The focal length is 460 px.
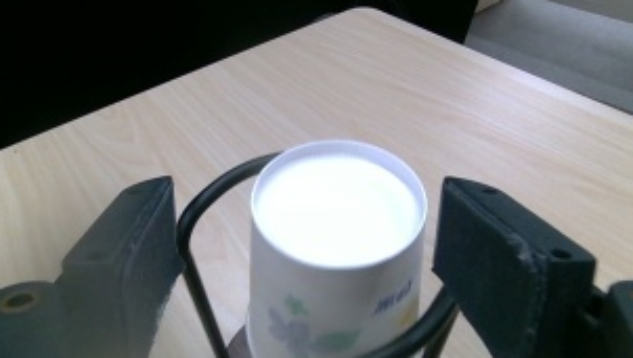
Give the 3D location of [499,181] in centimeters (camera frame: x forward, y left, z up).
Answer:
(35.3, -13.4, -0.2)

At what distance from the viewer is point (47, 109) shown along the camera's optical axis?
85.2 centimetres

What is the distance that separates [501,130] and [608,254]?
0.432ft

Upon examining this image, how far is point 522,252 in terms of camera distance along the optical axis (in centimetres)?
7.6

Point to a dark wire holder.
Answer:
[202, 300]

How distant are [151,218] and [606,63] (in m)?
2.03

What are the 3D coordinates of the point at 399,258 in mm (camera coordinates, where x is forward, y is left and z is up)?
(131, -23, -22)

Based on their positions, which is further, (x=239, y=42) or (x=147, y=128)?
(x=239, y=42)

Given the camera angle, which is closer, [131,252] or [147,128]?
[131,252]

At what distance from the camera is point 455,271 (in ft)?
0.31

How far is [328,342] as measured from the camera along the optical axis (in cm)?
14.4

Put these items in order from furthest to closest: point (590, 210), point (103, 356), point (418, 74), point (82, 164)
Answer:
point (418, 74)
point (82, 164)
point (590, 210)
point (103, 356)

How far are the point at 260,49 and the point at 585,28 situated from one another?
1.87m

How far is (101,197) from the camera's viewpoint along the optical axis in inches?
13.54

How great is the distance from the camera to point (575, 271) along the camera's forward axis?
7.2 centimetres

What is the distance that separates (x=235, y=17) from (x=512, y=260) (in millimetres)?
1103

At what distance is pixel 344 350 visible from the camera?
146mm

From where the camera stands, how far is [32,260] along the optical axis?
299 mm
